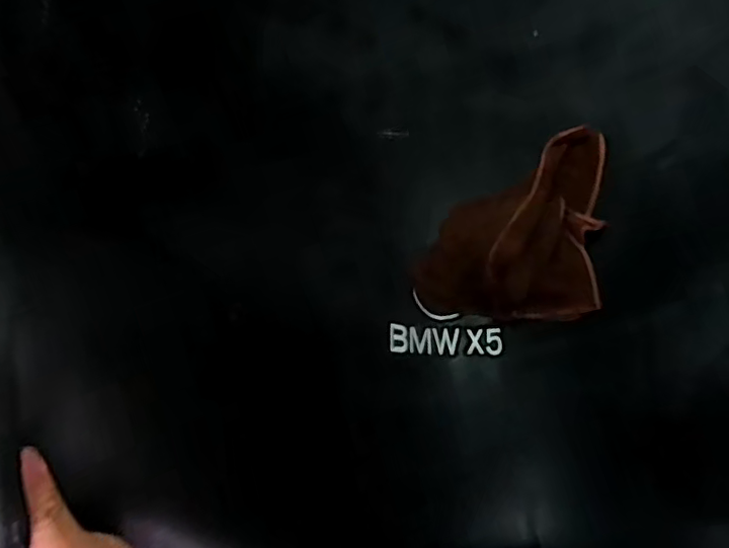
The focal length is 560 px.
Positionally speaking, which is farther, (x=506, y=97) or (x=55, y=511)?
(x=506, y=97)

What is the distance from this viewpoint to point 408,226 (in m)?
0.686

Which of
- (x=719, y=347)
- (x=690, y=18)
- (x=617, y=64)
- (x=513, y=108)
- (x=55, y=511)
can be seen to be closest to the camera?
(x=55, y=511)

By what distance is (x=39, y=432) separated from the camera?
243mm

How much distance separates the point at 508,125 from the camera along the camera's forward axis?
27.77 inches

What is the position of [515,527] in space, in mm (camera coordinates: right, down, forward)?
(167, 272, 617)

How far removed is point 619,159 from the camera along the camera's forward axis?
0.605 metres

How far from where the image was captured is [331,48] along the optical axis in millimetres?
752

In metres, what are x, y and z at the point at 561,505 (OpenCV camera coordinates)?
(0.213, 0.246, 0.603)

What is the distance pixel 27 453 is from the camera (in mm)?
240

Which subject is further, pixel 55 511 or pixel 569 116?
pixel 569 116

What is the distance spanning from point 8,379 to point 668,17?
666 millimetres

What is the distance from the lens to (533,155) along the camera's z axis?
676 millimetres

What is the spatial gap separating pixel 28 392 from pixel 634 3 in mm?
695

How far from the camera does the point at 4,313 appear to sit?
9.23 inches

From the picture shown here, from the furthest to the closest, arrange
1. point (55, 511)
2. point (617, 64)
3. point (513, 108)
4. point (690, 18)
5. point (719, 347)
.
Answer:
point (513, 108) → point (617, 64) → point (690, 18) → point (719, 347) → point (55, 511)

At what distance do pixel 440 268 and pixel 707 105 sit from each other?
0.335 m

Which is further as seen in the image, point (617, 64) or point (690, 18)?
point (617, 64)

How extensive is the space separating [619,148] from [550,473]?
14.56 inches

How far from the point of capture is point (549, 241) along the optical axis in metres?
0.636

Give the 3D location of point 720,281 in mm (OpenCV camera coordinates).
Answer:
(318, 5, 476)

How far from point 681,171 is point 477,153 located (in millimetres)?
250

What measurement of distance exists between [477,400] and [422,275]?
161 mm
